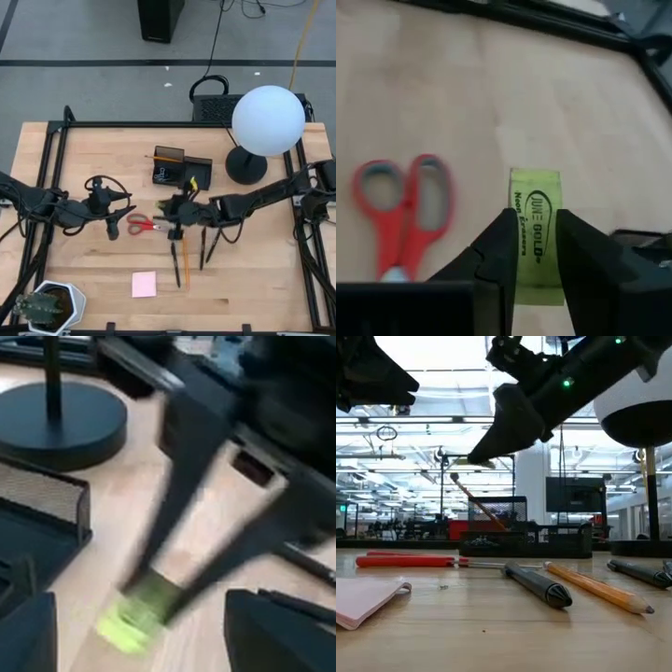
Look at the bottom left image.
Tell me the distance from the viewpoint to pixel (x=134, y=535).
44.1 centimetres
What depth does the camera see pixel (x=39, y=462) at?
49.8 centimetres
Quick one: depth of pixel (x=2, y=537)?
42.2 centimetres
